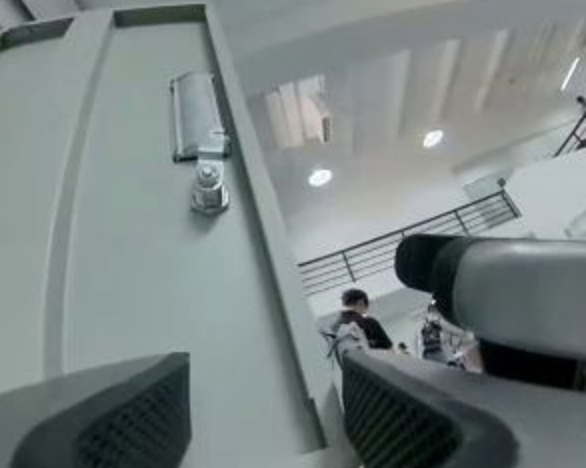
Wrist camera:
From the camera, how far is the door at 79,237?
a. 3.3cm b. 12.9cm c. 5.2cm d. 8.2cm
b
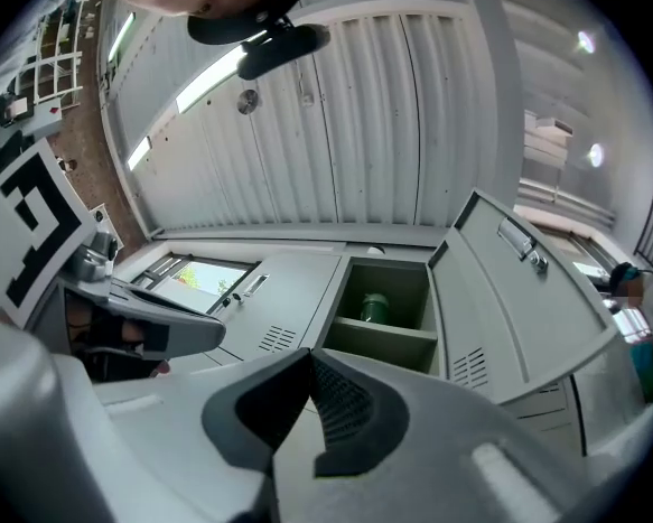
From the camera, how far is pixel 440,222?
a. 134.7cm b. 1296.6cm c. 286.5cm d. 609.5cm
a
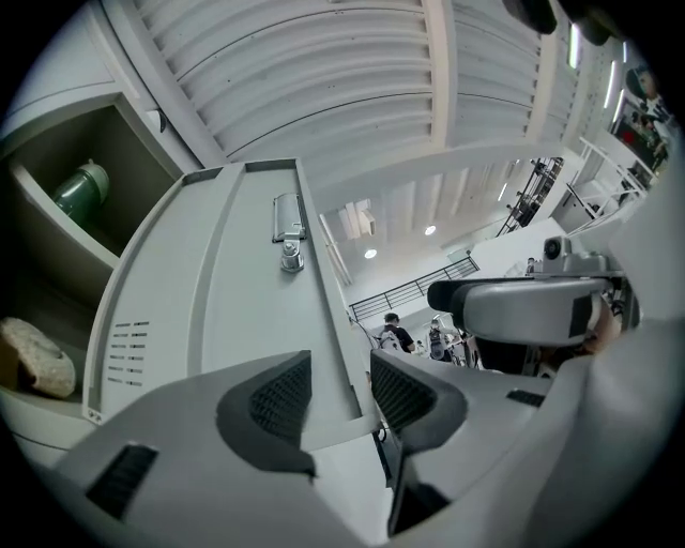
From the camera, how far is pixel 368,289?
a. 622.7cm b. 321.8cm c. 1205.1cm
a
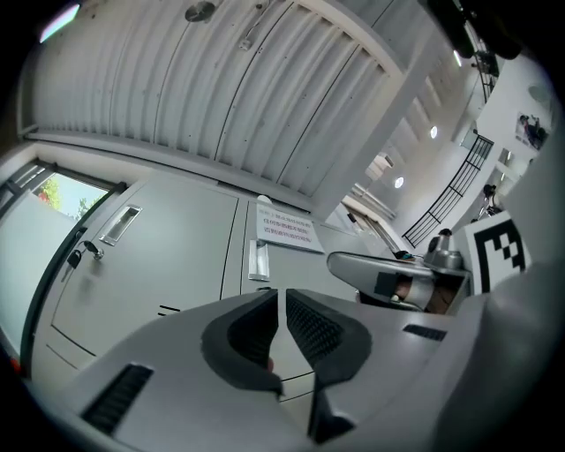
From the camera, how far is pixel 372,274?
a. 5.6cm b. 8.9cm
b
